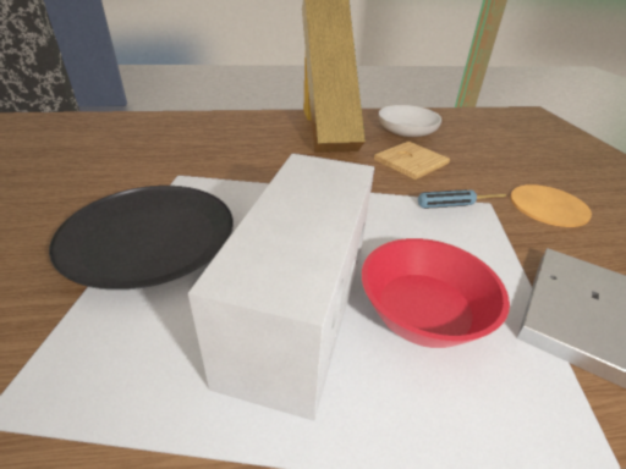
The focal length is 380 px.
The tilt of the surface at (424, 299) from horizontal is 0°.
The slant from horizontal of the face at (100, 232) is 0°.
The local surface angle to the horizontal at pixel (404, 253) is 62°.
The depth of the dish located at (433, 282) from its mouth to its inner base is 3.0 centimetres.
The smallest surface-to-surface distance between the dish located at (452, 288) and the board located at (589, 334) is 2.2 centimetres.
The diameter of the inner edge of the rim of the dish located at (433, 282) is 11.3 centimetres.
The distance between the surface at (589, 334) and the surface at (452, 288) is 11.0 centimetres.
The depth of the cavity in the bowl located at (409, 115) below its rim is 2.5 centimetres.
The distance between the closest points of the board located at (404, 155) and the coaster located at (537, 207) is 10.4 centimetres.
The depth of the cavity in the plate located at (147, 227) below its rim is 1.2 centimetres.
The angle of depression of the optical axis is 37°.
